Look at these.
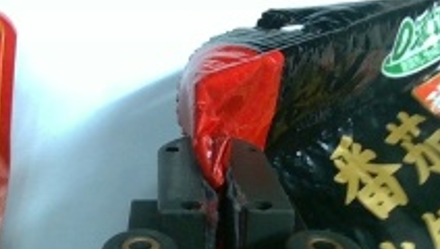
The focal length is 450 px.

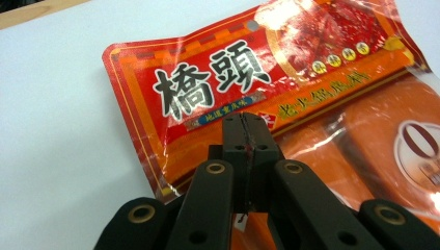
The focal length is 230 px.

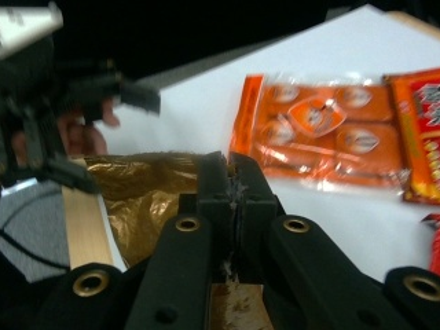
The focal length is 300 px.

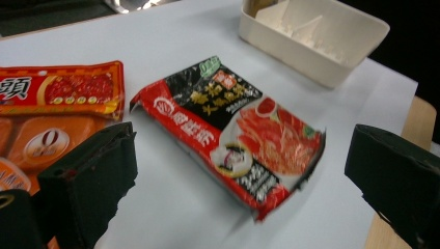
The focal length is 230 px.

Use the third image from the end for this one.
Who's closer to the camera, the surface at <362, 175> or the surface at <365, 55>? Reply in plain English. The surface at <362, 175> is the nearer one.
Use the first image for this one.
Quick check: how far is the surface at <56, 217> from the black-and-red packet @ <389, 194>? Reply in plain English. About 9.6 centimetres, straight-line.
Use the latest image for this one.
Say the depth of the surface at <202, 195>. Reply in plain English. About 22.2 centimetres.
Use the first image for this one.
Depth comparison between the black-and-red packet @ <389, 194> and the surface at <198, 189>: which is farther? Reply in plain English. The black-and-red packet @ <389, 194>, by depth.
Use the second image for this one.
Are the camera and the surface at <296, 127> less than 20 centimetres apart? Yes
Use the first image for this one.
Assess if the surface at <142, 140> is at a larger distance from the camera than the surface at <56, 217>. Yes
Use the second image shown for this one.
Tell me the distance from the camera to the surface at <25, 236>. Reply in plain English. 10.7 centimetres or so.
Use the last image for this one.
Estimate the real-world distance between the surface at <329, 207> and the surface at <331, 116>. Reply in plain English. Around 15.2 centimetres, point to point.
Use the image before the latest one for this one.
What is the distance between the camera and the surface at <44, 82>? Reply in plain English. It's about 23.5 centimetres away.
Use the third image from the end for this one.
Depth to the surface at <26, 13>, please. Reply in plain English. 17.2 centimetres from the camera.
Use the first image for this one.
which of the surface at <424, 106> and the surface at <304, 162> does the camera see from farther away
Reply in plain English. Farther: the surface at <424, 106>
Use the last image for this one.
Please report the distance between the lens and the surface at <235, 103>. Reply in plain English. About 27.6 centimetres.
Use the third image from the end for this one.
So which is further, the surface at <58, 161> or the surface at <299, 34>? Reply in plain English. The surface at <299, 34> sits farther back.
